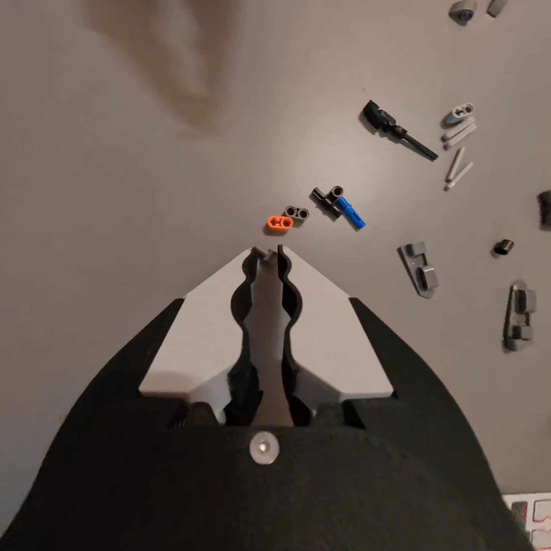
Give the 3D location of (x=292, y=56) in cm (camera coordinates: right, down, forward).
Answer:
(1.1, -14.3, 16.4)

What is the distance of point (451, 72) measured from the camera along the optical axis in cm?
17.5

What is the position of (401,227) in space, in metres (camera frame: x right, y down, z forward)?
(0.083, -0.032, 0.170)

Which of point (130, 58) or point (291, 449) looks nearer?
point (291, 449)

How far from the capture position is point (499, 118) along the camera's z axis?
178 mm

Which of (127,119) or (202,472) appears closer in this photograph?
(202,472)

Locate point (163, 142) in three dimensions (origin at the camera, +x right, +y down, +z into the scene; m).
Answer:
(-0.071, -0.083, 0.155)

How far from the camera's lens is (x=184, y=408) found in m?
0.061

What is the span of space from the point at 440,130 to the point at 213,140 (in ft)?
0.500

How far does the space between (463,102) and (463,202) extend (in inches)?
2.73

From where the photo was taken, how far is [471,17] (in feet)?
0.571

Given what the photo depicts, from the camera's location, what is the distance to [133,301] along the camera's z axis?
0.496ft

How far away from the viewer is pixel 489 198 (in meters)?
0.177

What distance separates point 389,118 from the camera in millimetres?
161

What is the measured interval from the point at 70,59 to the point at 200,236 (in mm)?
133

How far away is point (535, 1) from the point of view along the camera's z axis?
0.183 meters

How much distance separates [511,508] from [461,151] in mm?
234

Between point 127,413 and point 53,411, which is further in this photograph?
point 53,411

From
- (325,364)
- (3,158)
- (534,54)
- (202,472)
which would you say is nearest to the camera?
(202,472)

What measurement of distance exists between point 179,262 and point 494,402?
22.6 cm

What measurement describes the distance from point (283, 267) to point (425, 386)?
7.6cm

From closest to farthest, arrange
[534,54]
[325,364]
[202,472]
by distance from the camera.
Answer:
[202,472]
[325,364]
[534,54]

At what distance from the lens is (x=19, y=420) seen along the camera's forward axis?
14.2cm
